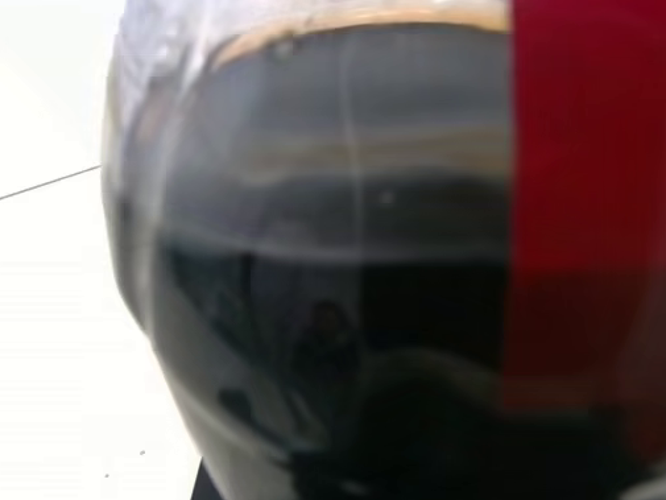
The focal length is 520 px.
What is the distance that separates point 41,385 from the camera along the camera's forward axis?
0.15m

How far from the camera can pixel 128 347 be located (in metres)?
0.16

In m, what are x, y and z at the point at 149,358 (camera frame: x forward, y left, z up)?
(0.156, 0.055, -0.033)

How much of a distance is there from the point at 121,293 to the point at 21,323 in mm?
32

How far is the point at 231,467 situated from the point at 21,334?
78mm

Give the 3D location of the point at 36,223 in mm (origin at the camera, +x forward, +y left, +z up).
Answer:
(205, 117, 10)

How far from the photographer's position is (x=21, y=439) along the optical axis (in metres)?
0.14

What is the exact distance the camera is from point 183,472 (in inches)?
5.14

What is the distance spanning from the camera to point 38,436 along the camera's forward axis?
13.8 centimetres

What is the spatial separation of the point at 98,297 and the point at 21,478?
61 mm

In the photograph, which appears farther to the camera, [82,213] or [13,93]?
[13,93]

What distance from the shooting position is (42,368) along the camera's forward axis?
0.15 metres

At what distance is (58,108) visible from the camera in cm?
27.9

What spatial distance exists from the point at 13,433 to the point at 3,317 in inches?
1.80

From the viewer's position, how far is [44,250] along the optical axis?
0.631 feet
